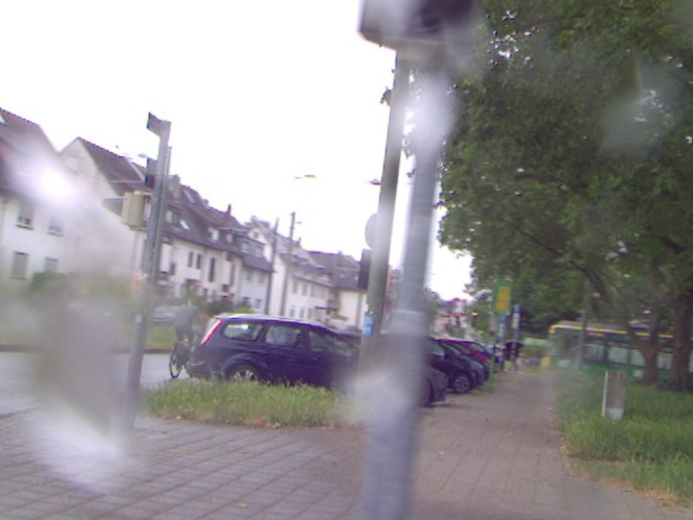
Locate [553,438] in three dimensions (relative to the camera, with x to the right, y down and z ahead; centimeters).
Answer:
(341, 284, 1703)

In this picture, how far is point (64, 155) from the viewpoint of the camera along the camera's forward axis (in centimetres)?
7767

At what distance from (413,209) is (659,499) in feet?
27.2

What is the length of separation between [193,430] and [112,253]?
215ft

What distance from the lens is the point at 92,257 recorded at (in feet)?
252

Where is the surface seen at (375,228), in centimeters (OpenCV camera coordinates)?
(48, -50, 1750)

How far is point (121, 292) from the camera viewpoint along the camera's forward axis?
250 ft

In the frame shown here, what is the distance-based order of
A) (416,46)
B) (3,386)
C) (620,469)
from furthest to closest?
(3,386) > (620,469) > (416,46)

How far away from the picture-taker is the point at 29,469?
886cm

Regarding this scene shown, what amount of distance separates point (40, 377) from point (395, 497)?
9.74 m

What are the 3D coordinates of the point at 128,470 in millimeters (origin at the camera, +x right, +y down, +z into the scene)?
(-2008, 1861, 9276)

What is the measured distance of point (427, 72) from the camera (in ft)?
11.3

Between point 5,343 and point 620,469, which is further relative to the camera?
point 5,343

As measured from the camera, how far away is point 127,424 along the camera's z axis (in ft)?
40.6

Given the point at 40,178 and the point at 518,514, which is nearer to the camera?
the point at 518,514

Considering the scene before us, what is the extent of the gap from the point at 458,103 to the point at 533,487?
7.95 meters

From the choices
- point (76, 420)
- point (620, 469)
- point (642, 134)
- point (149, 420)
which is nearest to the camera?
point (620, 469)

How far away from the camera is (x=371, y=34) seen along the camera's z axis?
129 inches

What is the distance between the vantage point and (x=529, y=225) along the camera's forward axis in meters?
52.7

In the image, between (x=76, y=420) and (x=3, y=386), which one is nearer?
(x=76, y=420)

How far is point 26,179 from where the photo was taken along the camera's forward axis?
6074cm

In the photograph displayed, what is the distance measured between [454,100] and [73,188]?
67305 millimetres

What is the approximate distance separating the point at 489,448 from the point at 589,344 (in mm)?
46021
